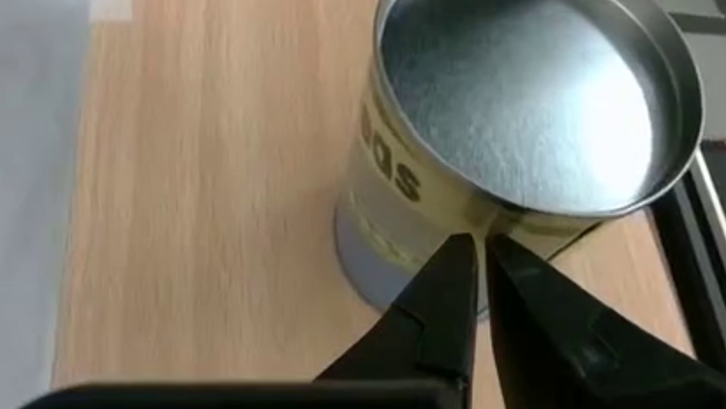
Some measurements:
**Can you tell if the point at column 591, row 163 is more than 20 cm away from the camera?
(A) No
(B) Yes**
A

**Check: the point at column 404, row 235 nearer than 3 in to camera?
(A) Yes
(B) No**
B

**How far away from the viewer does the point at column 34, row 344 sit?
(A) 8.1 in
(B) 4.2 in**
A

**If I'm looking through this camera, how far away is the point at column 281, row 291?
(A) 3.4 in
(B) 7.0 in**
B

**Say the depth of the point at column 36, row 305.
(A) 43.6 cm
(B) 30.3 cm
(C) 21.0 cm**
C

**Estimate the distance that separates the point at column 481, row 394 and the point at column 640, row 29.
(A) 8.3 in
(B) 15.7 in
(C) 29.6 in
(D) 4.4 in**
D

